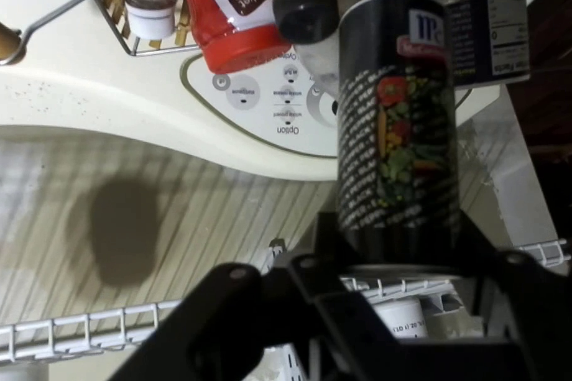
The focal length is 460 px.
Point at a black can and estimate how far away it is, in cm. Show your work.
Pixel: (397, 132)
Edges: (339, 136), (456, 131)
Size in the image = sqrt((456 - 339)**2 + (136 - 131)**2) = 117 px
Real size ~ 3.8 cm
Depth = focal length * real size / size in the image = 460 * 3.8 / 117 = 14.9 cm
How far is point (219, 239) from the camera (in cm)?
74.2
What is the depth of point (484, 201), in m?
0.91
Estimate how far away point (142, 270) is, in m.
0.69
